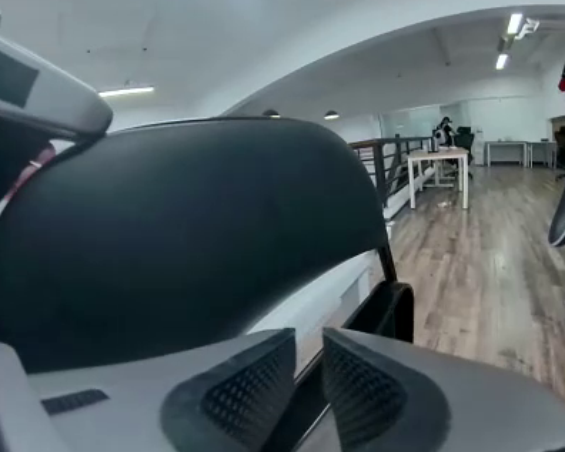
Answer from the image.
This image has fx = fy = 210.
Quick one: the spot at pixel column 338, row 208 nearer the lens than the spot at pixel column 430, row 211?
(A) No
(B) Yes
(B) Yes

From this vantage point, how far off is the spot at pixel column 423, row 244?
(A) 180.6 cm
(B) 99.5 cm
(A) 180.6 cm

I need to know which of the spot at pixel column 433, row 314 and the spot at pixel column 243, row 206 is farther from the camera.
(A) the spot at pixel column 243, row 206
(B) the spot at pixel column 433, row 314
(B) the spot at pixel column 433, row 314

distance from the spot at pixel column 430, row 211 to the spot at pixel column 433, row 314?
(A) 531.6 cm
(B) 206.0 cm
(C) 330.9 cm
(B) 206.0 cm

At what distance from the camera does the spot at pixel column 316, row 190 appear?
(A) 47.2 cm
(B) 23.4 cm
(B) 23.4 cm

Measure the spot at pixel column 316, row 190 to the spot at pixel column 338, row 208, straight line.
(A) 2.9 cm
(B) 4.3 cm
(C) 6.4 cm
(B) 4.3 cm

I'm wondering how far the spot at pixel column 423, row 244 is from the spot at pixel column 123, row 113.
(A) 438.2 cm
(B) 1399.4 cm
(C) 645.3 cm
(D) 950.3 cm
(C) 645.3 cm

